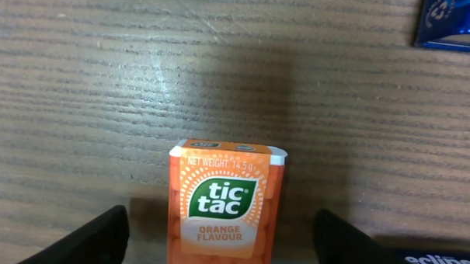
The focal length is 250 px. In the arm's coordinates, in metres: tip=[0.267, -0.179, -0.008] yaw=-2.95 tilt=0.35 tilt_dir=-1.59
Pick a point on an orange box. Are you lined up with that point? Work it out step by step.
Orange box: pixel (225, 173)
Where the gripper would land: (216, 224)
Gap right in the picture ≈ 0.003 m
Gap up in the picture ≈ 0.024 m
Picture right, in the arm's axes = (cos(yaw), sin(yaw)) = (cos(-2.95), sin(-2.95)) = (-0.982, -0.190)
Picture up, in the arm's axes = (-sin(yaw), cos(yaw)) = (0.190, -0.982)
Move = gap right × picture right + gap up × picture up = 0.003 × (-0.982, -0.190) + 0.024 × (0.190, -0.982) = (0.002, -0.024) m
Goal = tip + move = (0.267, -0.179) + (0.002, -0.024) = (0.269, -0.203) m
Distance to move = √(0.002² + (-0.024)²) = 0.024 m
Lined up (within 0.02 m)? 0.024 ≥ 0.02, so no
